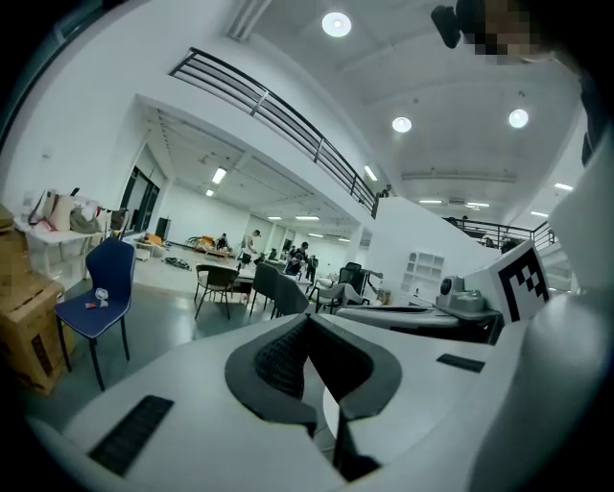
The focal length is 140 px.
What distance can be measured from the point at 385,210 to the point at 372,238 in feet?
3.784

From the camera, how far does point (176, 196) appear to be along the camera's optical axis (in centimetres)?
464.7

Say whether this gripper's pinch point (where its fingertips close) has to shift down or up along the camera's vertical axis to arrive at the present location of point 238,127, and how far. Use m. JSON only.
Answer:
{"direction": "up", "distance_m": 1.832}

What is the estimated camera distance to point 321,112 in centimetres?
314.0

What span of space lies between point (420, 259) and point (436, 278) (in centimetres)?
68.5

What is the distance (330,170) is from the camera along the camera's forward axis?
3.506 metres

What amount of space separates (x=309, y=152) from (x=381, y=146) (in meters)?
3.895

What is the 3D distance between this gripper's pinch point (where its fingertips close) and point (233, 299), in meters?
2.768

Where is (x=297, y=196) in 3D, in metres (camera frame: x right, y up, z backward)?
(-0.304, 1.421, -4.426)

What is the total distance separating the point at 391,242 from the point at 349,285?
3.065m

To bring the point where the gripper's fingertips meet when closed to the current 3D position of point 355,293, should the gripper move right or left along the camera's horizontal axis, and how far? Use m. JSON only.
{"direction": "right", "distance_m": 0.817}

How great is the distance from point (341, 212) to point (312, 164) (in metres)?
1.698

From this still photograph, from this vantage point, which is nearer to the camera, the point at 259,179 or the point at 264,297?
the point at 264,297

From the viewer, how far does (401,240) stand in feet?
13.904

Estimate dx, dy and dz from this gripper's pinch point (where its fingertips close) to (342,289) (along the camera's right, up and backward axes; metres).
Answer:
(0.561, -0.716, -2.137)

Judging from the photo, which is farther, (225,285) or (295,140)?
(295,140)

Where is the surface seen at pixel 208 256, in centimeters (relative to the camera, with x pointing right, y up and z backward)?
(-451.5, -64.5, -589.7)

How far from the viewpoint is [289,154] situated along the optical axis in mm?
2473

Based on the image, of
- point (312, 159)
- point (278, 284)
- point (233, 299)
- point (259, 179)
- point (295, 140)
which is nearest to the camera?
point (278, 284)

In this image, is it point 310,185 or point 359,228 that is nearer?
point 310,185

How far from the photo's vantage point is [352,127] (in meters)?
3.763

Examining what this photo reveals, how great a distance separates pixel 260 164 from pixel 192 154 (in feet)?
6.663

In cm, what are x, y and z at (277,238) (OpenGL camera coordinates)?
(-140.5, 15.1, -675.7)

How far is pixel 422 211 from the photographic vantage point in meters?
3.943

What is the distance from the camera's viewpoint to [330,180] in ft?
10.801

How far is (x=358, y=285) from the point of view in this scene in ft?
10.395

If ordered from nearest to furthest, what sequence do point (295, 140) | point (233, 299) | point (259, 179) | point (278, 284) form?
point (278, 284)
point (233, 299)
point (295, 140)
point (259, 179)
